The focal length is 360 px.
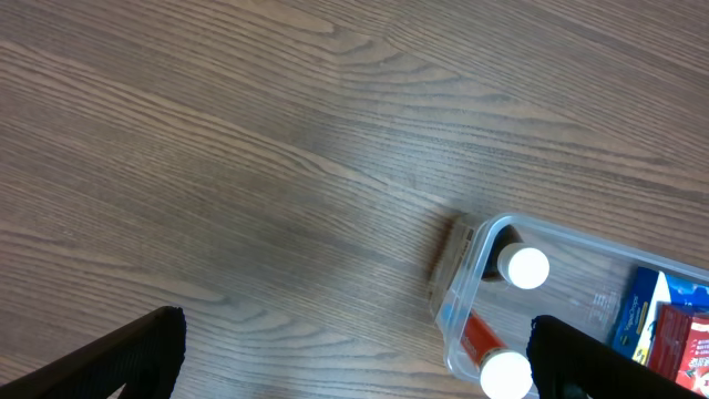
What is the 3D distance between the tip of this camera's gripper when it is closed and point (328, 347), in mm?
293

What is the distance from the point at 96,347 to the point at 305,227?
28.4cm

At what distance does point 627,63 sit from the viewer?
0.361m

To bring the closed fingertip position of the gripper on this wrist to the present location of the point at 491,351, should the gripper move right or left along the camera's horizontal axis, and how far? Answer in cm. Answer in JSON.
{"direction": "right", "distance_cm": 9.0}

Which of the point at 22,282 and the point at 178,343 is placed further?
the point at 22,282

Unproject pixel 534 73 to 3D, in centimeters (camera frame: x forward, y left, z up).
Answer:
(35.6, -17.8, 12.6)

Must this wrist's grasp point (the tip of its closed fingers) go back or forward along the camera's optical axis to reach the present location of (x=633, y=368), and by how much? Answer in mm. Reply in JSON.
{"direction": "back", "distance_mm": 30}

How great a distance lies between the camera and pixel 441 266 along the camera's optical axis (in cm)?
35.1

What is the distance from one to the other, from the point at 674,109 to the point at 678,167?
2.40 inches

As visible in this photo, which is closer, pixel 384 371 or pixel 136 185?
pixel 136 185

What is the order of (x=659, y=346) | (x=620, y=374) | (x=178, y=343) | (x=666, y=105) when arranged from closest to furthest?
(x=620, y=374)
(x=178, y=343)
(x=659, y=346)
(x=666, y=105)

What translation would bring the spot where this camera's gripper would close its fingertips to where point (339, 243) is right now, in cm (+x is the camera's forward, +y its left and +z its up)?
(26.1, 1.5, -0.8)

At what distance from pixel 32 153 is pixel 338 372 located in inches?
14.21

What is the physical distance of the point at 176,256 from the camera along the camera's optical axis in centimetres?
34.7

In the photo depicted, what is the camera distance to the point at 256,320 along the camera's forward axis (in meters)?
0.357

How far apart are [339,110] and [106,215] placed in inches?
9.61

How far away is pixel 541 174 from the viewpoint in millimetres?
364

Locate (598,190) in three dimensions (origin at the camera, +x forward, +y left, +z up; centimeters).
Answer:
(36.9, -25.1, 1.1)

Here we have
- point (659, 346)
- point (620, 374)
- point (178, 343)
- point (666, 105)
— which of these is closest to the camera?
point (620, 374)

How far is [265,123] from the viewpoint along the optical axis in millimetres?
343

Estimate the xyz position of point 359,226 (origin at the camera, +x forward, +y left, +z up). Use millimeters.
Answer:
(356, -4, -26)

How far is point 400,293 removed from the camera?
36.3 centimetres

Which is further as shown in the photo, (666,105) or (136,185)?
(666,105)

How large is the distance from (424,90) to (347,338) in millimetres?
259

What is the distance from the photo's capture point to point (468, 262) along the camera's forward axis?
0.907 ft

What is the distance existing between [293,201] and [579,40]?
0.327 metres

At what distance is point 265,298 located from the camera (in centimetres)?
35.6
